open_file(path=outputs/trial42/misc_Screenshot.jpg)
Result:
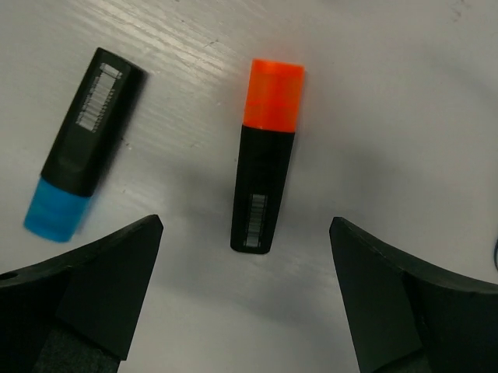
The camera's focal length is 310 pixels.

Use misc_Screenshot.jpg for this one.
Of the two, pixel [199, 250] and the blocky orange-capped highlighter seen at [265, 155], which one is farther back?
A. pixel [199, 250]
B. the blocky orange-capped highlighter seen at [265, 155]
A

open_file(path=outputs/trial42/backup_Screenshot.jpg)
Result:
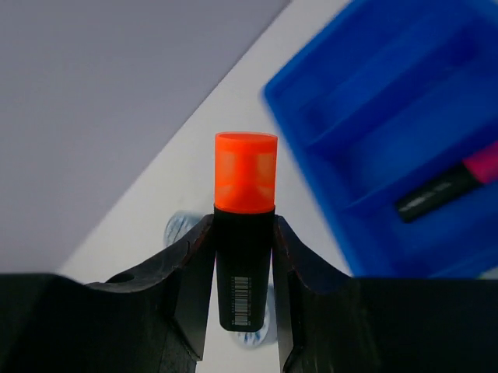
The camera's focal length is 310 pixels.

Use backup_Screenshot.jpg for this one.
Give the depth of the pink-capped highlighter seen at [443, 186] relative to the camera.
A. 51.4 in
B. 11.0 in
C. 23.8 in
B

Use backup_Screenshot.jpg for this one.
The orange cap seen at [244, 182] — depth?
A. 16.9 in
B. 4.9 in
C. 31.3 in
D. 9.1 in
B

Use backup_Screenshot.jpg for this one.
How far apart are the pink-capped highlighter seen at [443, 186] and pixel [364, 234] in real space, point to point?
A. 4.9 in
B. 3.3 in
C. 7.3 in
B

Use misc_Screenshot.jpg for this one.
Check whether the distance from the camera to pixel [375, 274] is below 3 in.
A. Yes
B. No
B

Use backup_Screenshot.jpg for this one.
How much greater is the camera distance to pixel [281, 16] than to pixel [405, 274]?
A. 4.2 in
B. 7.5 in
B

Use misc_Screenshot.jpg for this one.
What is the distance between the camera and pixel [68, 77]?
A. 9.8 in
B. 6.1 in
B

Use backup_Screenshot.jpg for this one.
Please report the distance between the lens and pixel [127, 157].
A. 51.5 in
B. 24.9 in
B

